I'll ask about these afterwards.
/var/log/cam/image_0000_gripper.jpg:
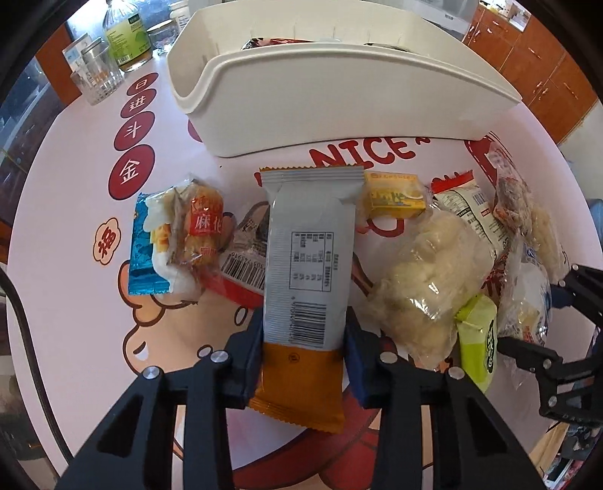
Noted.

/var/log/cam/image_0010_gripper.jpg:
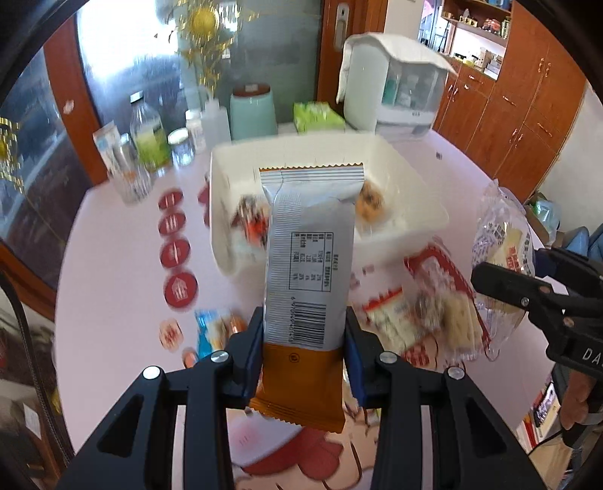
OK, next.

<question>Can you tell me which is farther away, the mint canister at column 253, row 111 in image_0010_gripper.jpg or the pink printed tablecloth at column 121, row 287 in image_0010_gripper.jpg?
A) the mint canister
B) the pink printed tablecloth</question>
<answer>A)</answer>
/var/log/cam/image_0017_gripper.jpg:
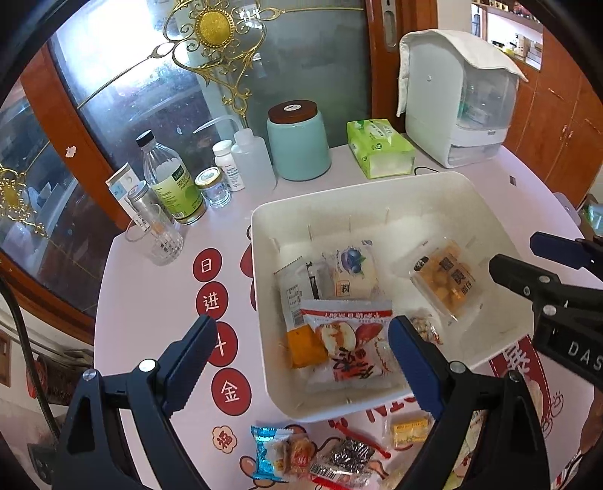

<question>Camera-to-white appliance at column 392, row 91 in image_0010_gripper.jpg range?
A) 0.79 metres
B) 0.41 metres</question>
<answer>B)</answer>
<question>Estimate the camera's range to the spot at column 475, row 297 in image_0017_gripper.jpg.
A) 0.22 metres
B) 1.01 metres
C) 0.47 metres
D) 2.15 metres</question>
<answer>A)</answer>
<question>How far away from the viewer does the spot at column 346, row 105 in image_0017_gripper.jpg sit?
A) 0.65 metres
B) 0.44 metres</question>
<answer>B)</answer>
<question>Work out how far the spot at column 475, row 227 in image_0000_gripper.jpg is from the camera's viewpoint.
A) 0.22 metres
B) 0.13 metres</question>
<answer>B)</answer>
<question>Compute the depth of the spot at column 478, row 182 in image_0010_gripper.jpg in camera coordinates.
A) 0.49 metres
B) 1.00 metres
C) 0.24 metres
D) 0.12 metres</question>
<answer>A)</answer>
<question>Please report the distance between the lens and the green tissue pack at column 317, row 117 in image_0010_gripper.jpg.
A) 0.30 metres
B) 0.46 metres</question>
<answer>B)</answer>
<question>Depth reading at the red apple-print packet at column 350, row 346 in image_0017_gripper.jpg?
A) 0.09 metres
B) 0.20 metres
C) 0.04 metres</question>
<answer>B)</answer>
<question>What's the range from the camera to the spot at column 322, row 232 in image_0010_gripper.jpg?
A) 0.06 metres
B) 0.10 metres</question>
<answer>B)</answer>
